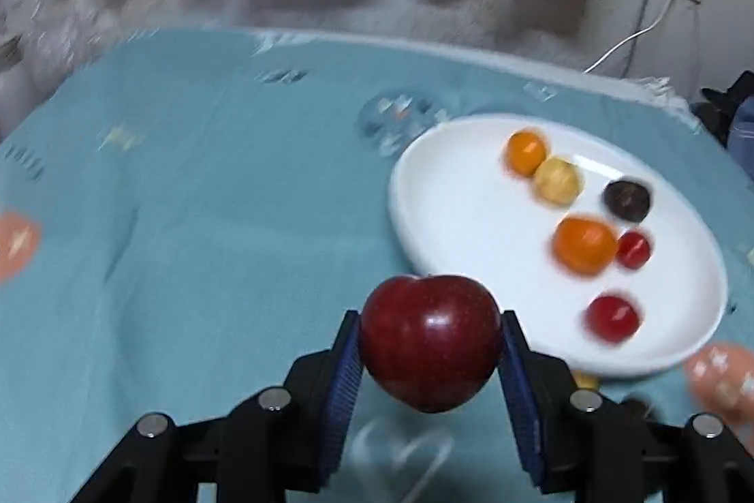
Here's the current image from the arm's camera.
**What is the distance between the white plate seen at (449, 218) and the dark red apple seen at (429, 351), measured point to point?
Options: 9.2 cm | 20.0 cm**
20.0 cm

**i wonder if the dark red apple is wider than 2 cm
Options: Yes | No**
Yes

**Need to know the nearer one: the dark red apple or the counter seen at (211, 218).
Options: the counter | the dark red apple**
the dark red apple

